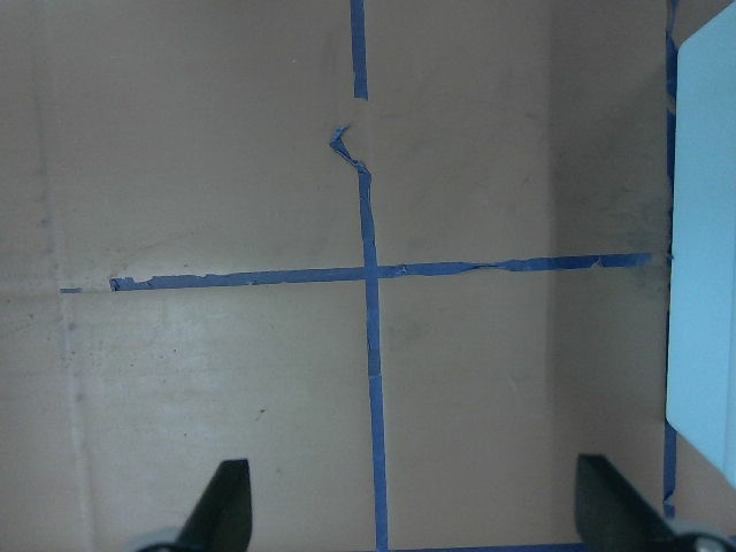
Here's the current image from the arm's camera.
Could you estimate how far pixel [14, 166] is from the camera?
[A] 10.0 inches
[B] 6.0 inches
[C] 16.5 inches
C
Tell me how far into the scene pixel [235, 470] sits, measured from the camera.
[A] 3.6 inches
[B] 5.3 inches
B
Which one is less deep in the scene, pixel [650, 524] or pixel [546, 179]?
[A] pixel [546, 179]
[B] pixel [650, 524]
B
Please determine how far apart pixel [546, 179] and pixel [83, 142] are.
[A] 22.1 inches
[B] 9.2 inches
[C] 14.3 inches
C
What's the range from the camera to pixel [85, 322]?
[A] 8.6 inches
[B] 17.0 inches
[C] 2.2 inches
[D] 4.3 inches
B
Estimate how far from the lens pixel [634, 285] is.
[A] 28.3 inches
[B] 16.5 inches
B
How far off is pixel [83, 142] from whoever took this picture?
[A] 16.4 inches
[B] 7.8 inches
A
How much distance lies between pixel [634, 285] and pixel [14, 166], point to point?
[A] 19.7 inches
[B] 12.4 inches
A
